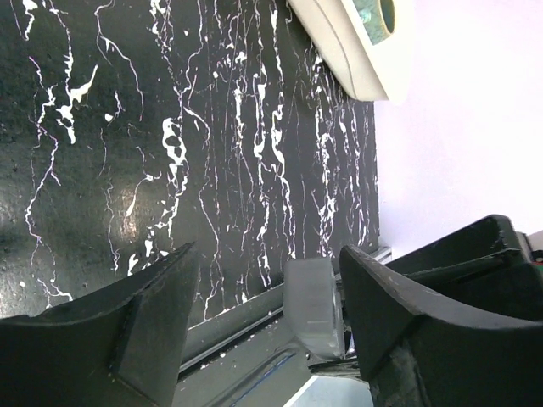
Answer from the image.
Operator: Is pixel [27, 19] or is pixel [463, 320] the farther one from the camera?
[a] pixel [27, 19]
[b] pixel [463, 320]
Robot: [a]
Operator: How far back from the lens is pixel [337, 222]?
[a] 0.896 m
[b] 0.255 m
[c] 0.590 m
[d] 0.388 m
Robot: [c]
Operator: What's farther from the viewpoint: pixel [227, 166] or pixel [94, 23]?
[a] pixel [227, 166]
[b] pixel [94, 23]
Robot: [a]
Operator: For this image, determine the depth of pixel [160, 305].
[a] 0.098 m
[b] 0.201 m
Robot: [a]
Operator: How far away from the viewer does pixel [221, 276] sit?
[a] 0.236 m
[b] 0.355 m
Robot: [b]
